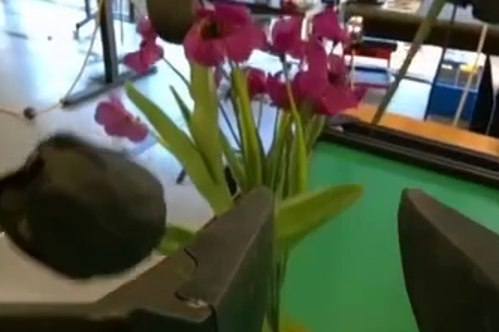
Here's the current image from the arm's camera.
Toward which side of the frame must the dark tulip bud at pixel x=76, y=205 be moved to get to the leaf at pixel x=307, y=210? Choose left or right.
(a) right
(b) left
Answer: a
fingertips past the leaf at pixel x=307, y=210 after moving the gripper 120 mm forward?
(a) No
(b) Yes
Answer: b
When the leaf at pixel x=307, y=210 is moved over to the dark tulip bud at pixel x=76, y=205, does it end up farther from the camera or closer to it?
(a) farther
(b) closer
Answer: b
